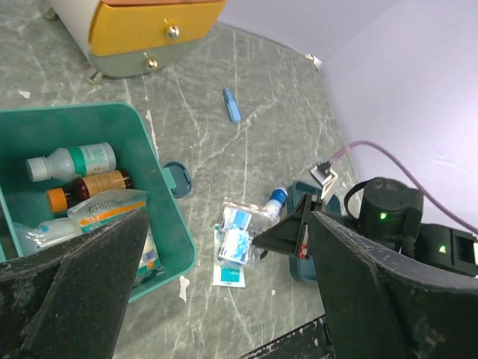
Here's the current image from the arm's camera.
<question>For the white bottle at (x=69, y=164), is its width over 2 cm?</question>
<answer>yes</answer>
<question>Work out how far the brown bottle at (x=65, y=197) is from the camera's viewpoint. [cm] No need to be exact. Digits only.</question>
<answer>36</answer>
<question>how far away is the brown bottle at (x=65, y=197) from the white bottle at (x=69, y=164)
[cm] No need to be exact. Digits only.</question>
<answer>4</answer>
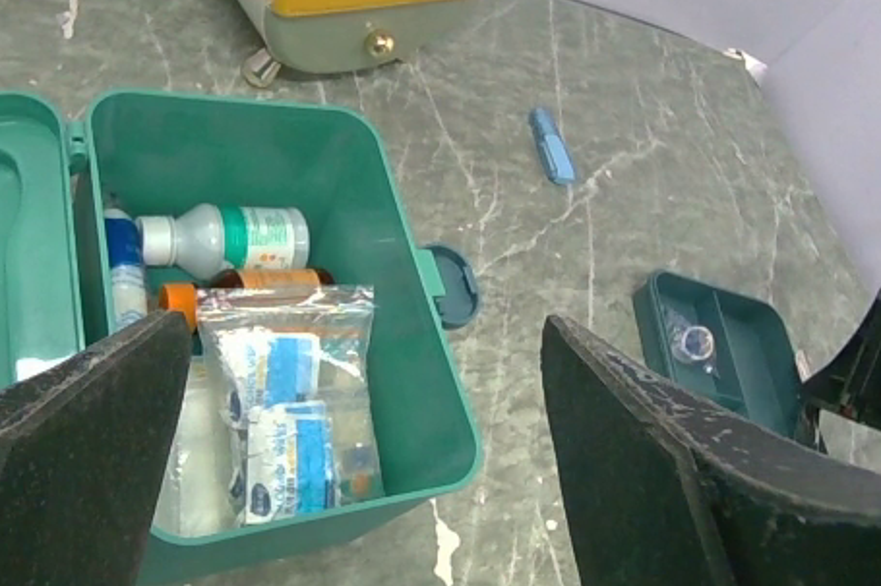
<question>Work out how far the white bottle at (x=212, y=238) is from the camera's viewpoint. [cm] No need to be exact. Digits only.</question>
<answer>44</answer>
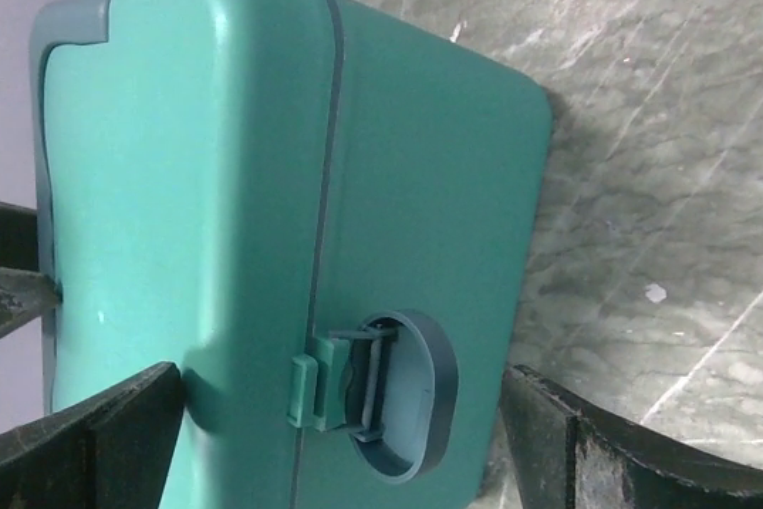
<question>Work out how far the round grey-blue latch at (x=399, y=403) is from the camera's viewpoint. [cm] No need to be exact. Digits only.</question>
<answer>16</answer>
